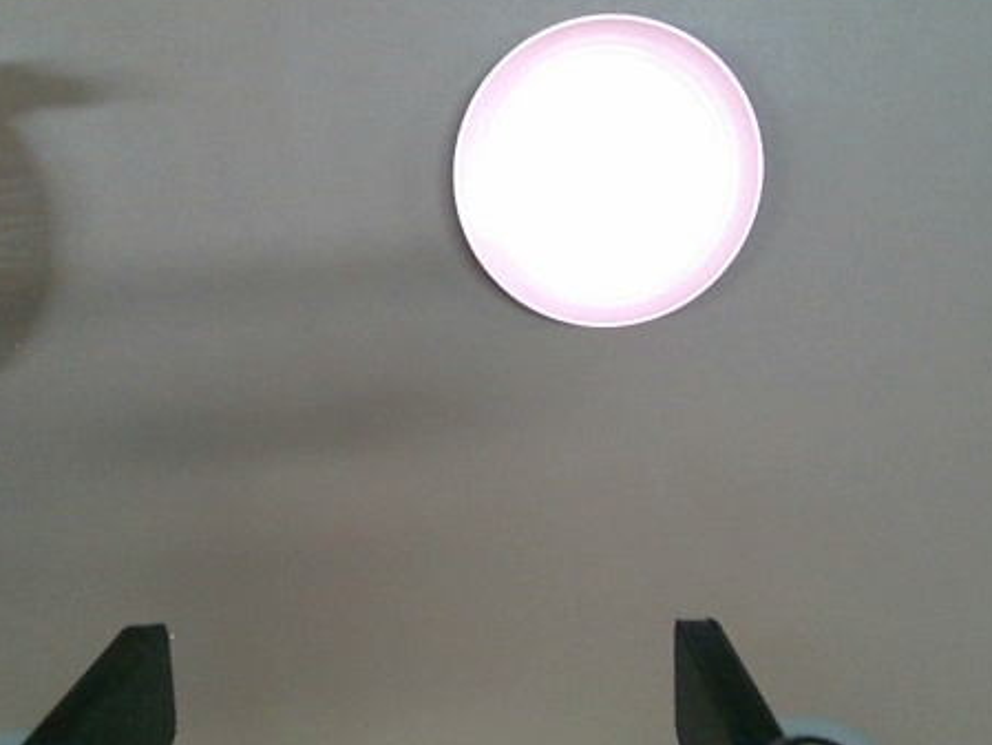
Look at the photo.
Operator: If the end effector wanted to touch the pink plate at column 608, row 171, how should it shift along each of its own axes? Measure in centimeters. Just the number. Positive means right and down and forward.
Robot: 9.8, -11.3, 41.0
